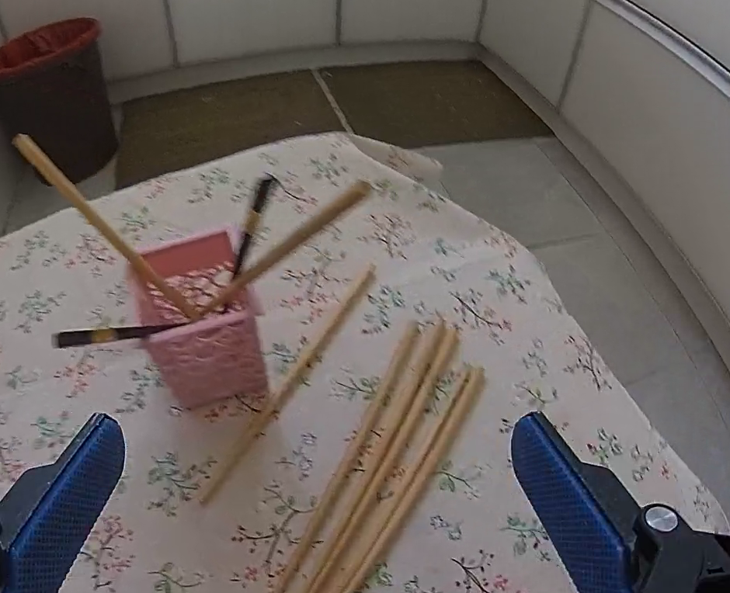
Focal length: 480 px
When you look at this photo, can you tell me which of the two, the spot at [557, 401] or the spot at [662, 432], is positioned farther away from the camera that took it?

The spot at [662, 432].

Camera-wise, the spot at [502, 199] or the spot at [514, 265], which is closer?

The spot at [514, 265].

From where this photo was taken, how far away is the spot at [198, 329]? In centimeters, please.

25.7 cm.

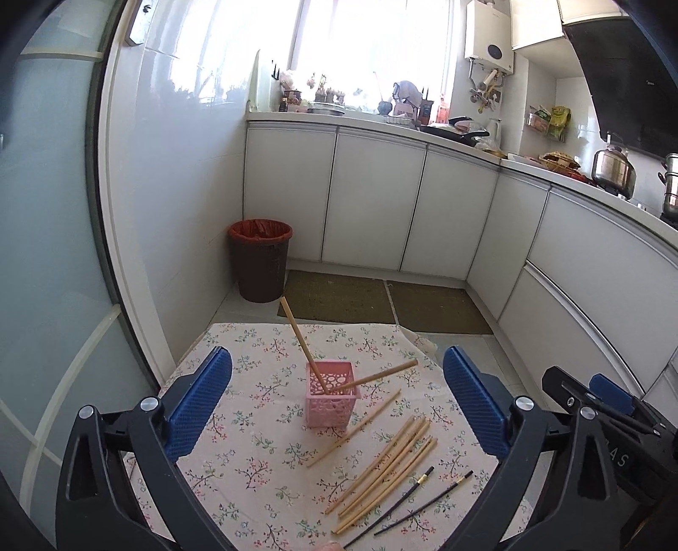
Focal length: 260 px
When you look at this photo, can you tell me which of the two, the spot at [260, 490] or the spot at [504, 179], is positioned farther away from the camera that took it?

The spot at [504, 179].

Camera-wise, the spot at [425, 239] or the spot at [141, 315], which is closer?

The spot at [141, 315].

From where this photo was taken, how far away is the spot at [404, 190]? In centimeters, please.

111.9 cm.

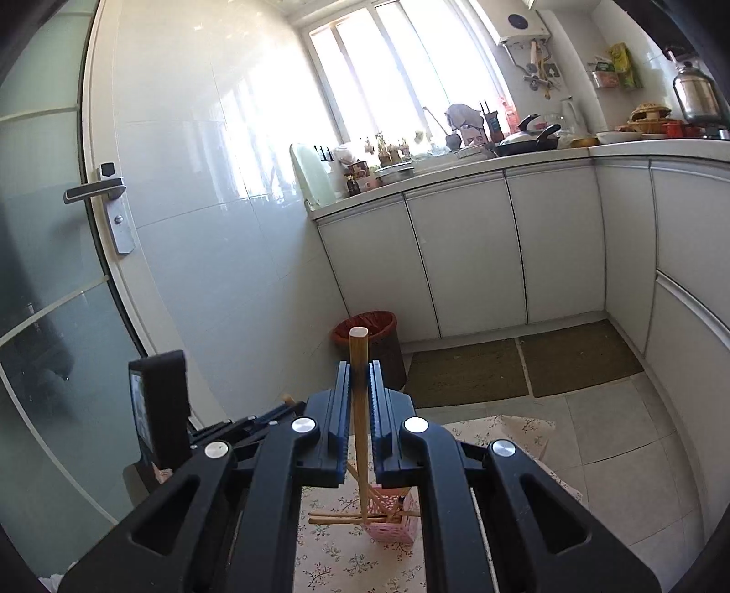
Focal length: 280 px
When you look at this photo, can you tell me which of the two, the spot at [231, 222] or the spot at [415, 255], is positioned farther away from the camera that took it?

The spot at [415, 255].

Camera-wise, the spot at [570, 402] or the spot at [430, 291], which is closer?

The spot at [570, 402].

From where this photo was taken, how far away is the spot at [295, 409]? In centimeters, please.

23.3 cm.

